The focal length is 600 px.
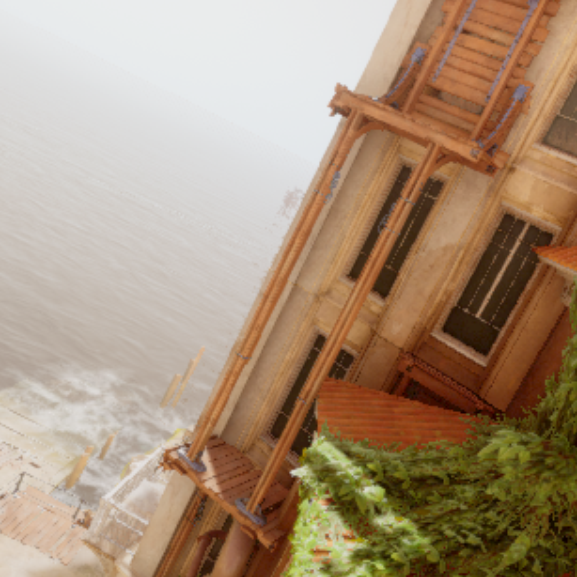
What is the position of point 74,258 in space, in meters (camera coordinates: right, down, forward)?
(-23.66, -3.44, 68.87)

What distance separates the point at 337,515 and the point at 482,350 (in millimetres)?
5145

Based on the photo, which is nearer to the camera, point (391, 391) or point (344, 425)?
point (344, 425)

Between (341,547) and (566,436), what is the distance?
3431 millimetres

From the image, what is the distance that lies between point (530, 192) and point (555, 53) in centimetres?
240

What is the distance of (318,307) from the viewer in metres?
12.3

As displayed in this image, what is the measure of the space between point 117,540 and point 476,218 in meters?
11.3

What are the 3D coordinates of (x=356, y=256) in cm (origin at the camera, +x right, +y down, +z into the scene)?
(142, -66, 1222)

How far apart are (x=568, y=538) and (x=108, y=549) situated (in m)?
11.4

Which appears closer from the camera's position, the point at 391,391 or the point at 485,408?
the point at 485,408

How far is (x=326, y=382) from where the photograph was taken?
36.7 ft

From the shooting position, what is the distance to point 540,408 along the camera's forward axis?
29.4ft

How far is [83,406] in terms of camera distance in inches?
1610

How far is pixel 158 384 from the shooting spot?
49881mm

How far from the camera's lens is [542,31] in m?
10.0

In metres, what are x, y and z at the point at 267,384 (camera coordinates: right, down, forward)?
(-0.39, 2.00, 12.73)

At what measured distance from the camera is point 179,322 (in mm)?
64809

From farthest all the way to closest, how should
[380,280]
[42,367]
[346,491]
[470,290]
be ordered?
[42,367] → [380,280] → [470,290] → [346,491]

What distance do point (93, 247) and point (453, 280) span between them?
70.2m

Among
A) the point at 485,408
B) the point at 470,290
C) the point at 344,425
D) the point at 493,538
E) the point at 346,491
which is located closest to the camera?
the point at 493,538

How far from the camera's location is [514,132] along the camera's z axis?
10.3 meters

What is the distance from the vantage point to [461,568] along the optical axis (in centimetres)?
603

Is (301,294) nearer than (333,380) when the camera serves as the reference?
No
